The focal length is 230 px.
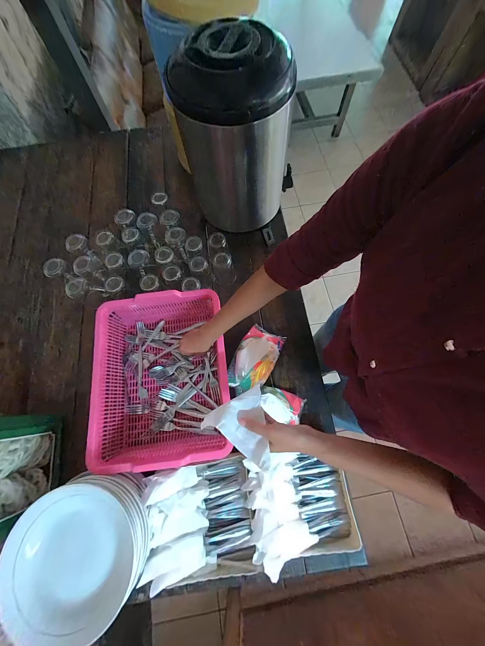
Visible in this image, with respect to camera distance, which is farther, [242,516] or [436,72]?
[436,72]

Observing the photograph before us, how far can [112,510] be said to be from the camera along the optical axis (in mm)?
460

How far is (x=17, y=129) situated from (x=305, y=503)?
181.1 cm

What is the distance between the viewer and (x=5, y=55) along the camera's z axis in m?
1.054

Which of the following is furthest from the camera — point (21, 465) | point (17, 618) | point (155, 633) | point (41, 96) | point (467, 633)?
point (41, 96)

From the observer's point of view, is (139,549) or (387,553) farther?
(387,553)

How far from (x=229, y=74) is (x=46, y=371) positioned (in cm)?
82.0

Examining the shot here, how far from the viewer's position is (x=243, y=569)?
481 mm

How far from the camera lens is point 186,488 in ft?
1.705

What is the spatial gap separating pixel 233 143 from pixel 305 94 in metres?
1.509

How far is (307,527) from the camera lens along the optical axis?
1.652 feet

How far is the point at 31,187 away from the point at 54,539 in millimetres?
1133

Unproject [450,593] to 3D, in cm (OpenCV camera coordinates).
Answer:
(73.3, 95.5, 82.6)

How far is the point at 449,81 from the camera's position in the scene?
67.52 inches

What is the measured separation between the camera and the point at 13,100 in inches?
43.08

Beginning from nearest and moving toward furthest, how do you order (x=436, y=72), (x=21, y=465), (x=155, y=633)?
(x=21, y=465), (x=155, y=633), (x=436, y=72)

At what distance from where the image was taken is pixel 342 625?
2.588 ft

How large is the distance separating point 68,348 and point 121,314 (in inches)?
8.44

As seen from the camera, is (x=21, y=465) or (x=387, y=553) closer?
(x=21, y=465)

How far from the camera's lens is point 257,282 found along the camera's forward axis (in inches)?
18.08

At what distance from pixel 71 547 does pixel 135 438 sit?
0.208 metres

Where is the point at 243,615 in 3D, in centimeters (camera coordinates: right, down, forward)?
(0.5, 109.3, 87.3)

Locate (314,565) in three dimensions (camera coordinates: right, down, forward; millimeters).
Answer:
(158, 535, 517)
